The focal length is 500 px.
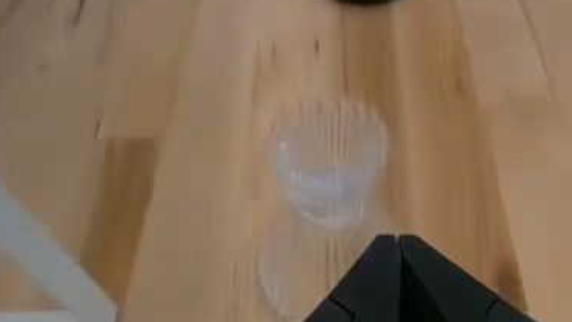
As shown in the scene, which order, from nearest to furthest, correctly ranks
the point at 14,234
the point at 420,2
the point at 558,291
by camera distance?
the point at 14,234
the point at 558,291
the point at 420,2

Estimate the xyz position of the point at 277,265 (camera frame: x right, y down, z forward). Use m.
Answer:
(-0.003, 0.050, 0.237)

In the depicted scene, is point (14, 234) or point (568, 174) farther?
point (568, 174)

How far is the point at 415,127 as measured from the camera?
280 millimetres

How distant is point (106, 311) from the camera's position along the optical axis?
0.724 feet

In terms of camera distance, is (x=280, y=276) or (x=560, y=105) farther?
(x=560, y=105)

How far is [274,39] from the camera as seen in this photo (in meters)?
0.336

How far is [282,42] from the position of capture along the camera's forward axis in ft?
1.092

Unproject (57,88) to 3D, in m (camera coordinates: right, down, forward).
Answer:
(-0.138, -0.044, 0.325)

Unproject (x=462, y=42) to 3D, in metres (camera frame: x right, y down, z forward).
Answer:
(0.116, -0.078, 0.318)

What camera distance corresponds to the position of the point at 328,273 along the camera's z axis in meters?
0.232

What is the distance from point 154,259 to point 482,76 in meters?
0.216

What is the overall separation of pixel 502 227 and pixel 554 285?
3.7 centimetres

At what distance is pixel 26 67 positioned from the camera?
340mm

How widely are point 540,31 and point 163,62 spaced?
0.817 ft

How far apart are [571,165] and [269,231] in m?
0.166

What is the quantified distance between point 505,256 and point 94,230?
202 millimetres

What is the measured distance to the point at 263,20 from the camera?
0.348m

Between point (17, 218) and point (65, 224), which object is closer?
point (17, 218)

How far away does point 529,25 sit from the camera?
32.3 centimetres

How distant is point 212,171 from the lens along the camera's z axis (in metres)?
0.275

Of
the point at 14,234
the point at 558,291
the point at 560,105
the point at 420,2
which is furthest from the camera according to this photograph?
the point at 420,2

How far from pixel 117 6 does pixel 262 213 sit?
0.675ft
